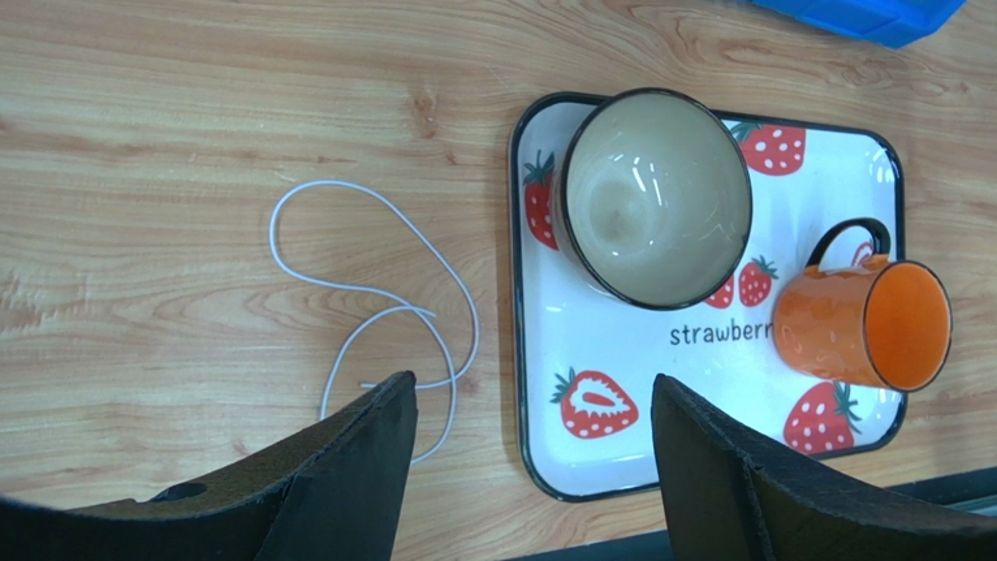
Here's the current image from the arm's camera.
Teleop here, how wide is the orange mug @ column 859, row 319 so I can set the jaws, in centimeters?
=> The estimated width of the orange mug @ column 859, row 319 is 11.5 centimeters.
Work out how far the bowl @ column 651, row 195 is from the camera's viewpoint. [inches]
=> The bowl @ column 651, row 195 appears at a camera distance of 14.9 inches.
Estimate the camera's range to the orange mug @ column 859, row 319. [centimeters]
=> Looking through the camera, the orange mug @ column 859, row 319 is about 36.3 centimeters away.
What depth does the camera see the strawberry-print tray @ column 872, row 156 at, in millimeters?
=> The strawberry-print tray @ column 872, row 156 is at a depth of 471 millimeters.
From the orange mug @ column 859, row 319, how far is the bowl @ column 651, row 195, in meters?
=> The direct distance between the orange mug @ column 859, row 319 and the bowl @ column 651, row 195 works out to 0.157 meters.
